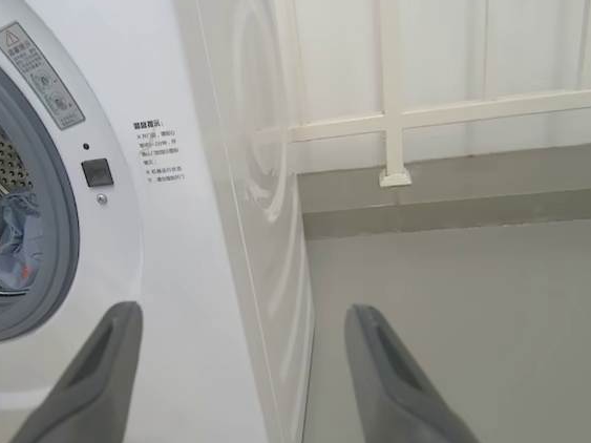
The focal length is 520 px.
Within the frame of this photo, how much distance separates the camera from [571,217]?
1.192 m

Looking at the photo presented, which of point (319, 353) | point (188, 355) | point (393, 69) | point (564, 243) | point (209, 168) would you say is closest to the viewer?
point (209, 168)

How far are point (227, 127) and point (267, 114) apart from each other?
0.205m

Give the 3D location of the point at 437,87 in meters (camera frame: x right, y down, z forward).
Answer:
(0.333, -0.320, 1.342)

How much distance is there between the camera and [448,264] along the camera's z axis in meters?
1.092

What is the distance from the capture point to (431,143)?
1.423 meters

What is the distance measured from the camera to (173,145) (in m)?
0.367

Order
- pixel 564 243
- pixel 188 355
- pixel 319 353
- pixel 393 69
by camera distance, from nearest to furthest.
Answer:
pixel 188 355
pixel 319 353
pixel 564 243
pixel 393 69

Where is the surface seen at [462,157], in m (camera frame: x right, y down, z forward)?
(0.423, -0.161, 1.432)

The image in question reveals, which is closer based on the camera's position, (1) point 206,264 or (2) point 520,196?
(1) point 206,264

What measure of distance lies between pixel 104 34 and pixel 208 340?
25.3cm

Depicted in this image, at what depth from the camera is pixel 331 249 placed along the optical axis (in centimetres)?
121.7

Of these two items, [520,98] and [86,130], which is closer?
[86,130]

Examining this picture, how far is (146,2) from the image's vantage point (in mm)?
330

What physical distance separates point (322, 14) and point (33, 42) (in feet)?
3.438

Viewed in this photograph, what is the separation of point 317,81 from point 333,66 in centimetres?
5.2

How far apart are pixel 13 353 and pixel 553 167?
122.1cm

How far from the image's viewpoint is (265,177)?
1.903 ft

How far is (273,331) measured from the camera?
0.544 m

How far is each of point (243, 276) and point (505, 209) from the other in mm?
913

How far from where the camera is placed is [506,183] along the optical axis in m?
1.255

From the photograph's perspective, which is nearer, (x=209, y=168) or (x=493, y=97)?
(x=209, y=168)

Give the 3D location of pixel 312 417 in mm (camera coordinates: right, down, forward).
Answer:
(23, 288, 747)
